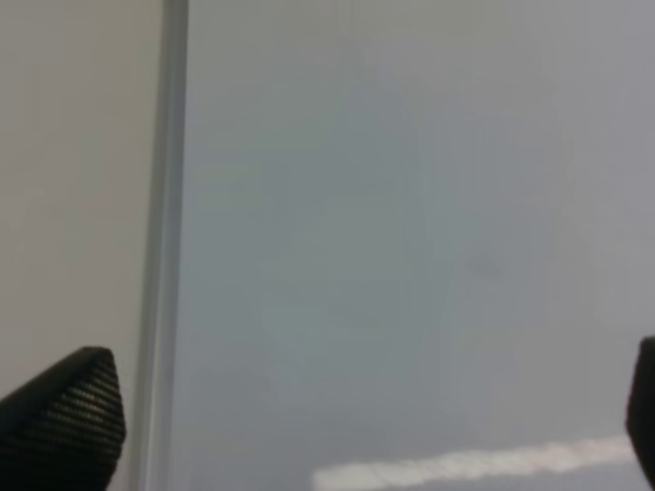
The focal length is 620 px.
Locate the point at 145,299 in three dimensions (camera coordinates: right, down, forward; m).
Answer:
(-0.133, 0.035, 0.442)

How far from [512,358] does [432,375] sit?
2.24 inches

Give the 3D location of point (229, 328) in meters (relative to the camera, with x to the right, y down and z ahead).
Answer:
(-0.071, 0.055, 0.428)

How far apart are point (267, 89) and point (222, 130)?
0.053 metres

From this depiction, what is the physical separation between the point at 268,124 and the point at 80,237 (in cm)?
16.6

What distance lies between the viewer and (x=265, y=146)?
48.7cm

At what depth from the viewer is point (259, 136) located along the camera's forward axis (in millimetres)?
490

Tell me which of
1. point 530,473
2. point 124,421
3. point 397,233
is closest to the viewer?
point 124,421

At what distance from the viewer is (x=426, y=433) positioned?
0.397 metres

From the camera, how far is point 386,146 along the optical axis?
0.490 meters

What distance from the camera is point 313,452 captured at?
1.280 ft

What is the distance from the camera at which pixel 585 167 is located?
0.491 metres

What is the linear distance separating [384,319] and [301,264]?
0.072 m

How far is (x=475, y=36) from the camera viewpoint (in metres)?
0.535

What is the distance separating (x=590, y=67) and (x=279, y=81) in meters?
0.259

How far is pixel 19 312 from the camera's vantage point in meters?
0.407

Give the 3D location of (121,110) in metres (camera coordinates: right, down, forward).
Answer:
(-0.169, -0.110, 0.499)

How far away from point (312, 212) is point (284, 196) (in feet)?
0.083

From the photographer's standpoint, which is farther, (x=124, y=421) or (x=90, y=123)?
(x=90, y=123)

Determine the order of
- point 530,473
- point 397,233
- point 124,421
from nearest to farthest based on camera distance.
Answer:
point 124,421 → point 530,473 → point 397,233

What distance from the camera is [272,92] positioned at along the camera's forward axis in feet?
1.666

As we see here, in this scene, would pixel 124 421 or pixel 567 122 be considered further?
pixel 567 122
